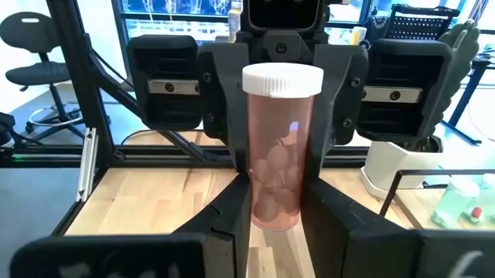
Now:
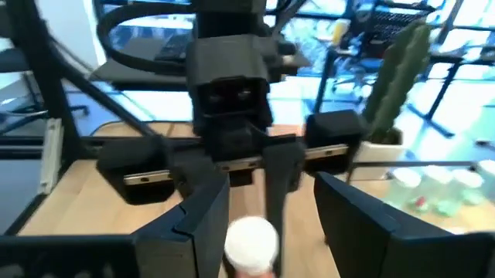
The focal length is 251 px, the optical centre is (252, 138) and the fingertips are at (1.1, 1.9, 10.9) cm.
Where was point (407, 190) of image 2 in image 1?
[465, 200]
